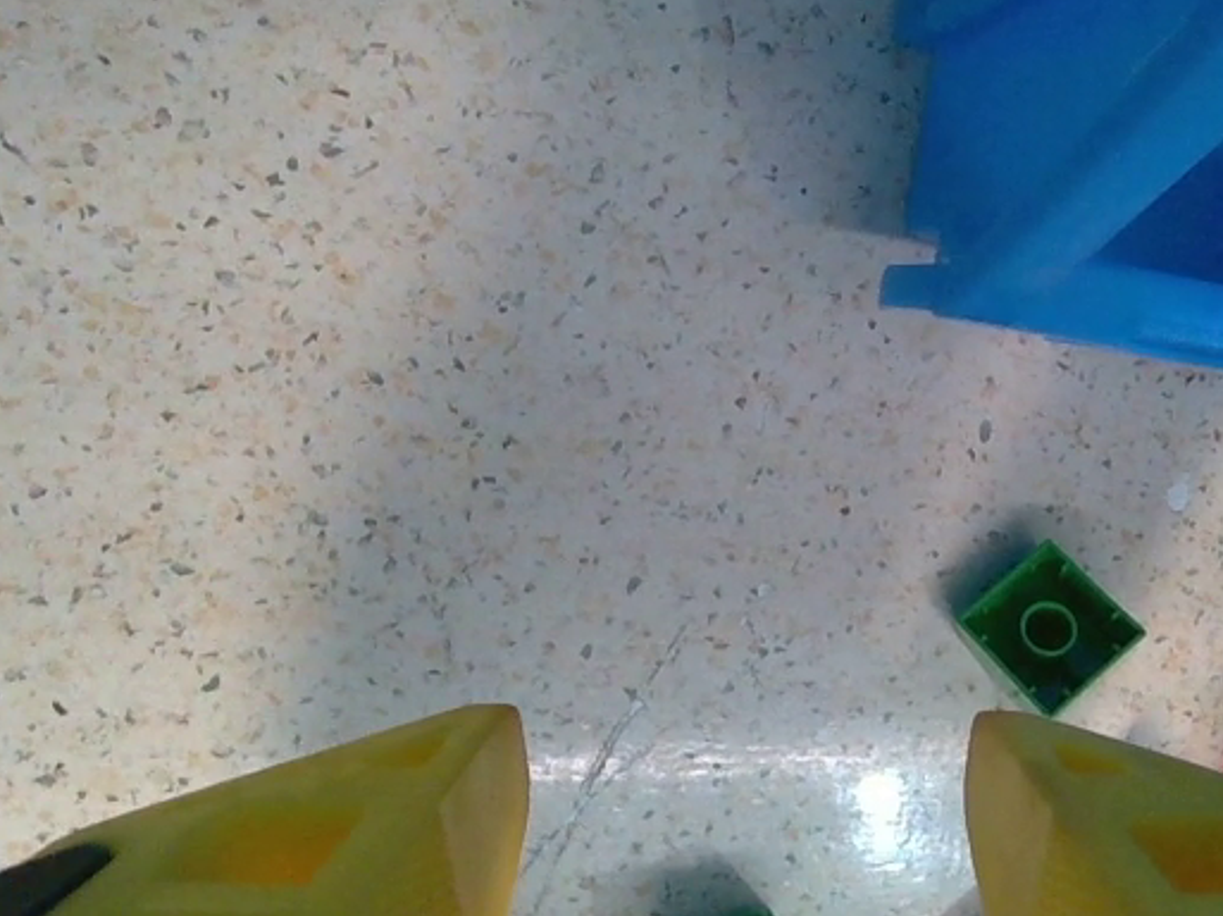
Which direction, left or right, would you tug the green lego @ column 1047, row 623 to get it farther from the middle of the image? Right
Would turning the camera to the right make the green lego @ column 1047, row 623 drift toward the edge of the frame? No
